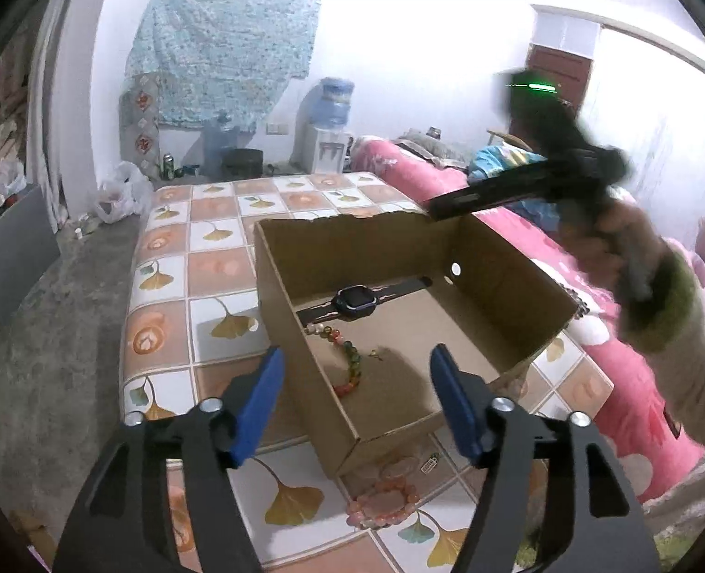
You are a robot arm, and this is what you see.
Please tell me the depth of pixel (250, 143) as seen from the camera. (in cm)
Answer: It's roughly 183.5 cm from the lens.
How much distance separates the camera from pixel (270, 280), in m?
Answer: Estimated at 0.223 m.
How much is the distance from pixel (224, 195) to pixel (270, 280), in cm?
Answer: About 41.4 cm apart.
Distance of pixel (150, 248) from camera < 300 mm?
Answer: no
